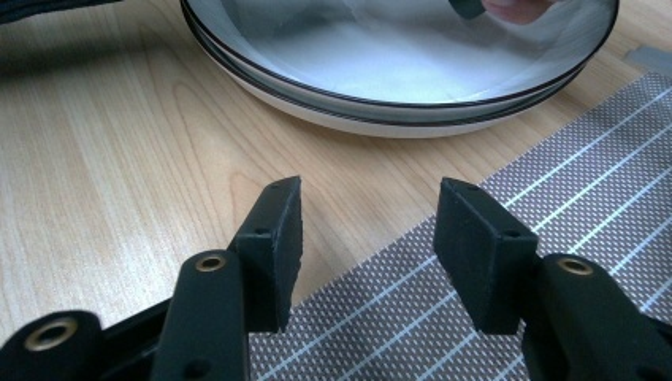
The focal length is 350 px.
The camera's distance to the surface at (61, 281) comes out to 11 cm.
The surface at (240, 18) lies at roughly 16 cm from the camera.
Going straight from the surface at (300, 115) to the surface at (419, 26) covers 9 cm.
Checking the surface at (330, 203) against the surface at (419, 26), the one with less depth is the surface at (330, 203).
The depth of the surface at (83, 107) is 15 cm.
The surface at (141, 59) is at a depth of 16 cm.
